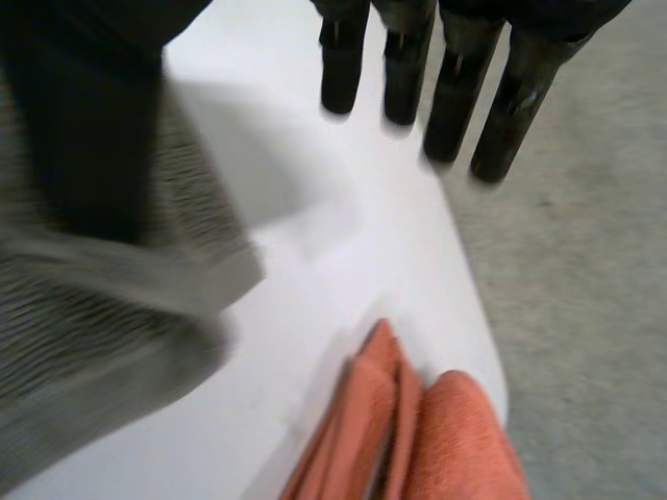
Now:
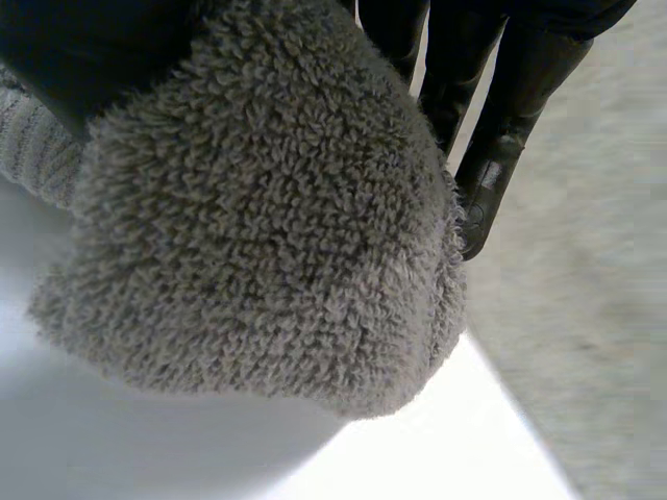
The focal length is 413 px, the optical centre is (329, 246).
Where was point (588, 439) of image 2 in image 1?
[515, 285]
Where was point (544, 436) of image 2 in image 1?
[478, 278]
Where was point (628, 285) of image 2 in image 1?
[609, 149]
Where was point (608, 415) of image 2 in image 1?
[540, 267]
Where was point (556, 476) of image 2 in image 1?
[477, 310]
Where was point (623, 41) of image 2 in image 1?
out of view
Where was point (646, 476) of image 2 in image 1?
[551, 320]
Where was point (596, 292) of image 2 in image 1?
[575, 150]
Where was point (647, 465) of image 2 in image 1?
[556, 311]
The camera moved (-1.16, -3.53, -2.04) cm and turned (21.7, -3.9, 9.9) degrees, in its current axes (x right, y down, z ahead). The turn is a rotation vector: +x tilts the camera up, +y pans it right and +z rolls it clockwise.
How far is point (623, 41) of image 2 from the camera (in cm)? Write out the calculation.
Match in image 1: out of view, so can't triangulate
Depth by eye ≈ 43.3 cm
